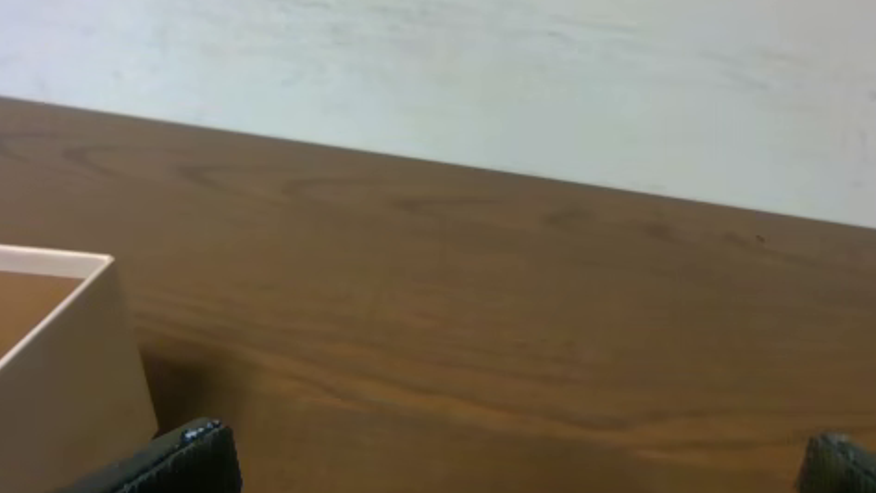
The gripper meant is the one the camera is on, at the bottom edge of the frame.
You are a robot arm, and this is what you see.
State the lateral offset of the box at (x=50, y=417) with respect to the gripper tips. I need it in m. left 0.163 m
